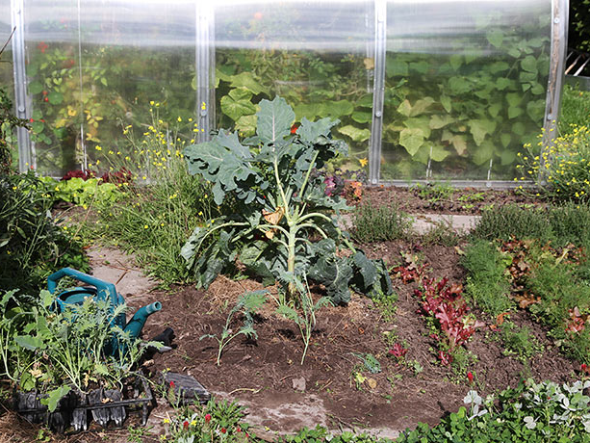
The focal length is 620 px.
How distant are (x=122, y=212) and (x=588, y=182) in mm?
4923

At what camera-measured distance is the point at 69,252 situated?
16.0 ft

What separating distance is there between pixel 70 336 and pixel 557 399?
2.34 meters

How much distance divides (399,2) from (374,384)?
5562 millimetres

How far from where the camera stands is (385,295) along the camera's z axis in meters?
4.60

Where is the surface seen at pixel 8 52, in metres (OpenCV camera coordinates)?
(-3.45, -2.03, 7.44)

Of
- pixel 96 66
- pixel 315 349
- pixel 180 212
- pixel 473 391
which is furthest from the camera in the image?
pixel 96 66

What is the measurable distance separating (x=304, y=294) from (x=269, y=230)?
2.51 feet

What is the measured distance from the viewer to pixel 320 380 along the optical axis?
346 cm

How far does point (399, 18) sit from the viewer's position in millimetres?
7676

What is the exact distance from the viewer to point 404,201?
7144 millimetres

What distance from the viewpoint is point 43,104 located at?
753 centimetres

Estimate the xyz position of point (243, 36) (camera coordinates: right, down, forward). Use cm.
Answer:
(-62, -227, 760)

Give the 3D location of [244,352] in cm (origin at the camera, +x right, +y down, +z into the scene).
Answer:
(-30, 78, 367)

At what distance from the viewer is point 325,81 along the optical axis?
7.76 m

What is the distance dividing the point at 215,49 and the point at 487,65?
3.41 m

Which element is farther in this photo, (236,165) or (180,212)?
(180,212)

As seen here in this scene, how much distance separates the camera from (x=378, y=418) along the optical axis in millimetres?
3165

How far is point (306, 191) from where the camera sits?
14.9 ft

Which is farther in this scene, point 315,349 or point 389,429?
point 315,349

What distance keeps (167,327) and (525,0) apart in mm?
6339

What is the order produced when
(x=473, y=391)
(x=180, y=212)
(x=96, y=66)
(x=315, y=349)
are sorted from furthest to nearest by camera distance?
(x=96, y=66) > (x=180, y=212) > (x=315, y=349) > (x=473, y=391)

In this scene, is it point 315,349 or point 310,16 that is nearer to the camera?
point 315,349
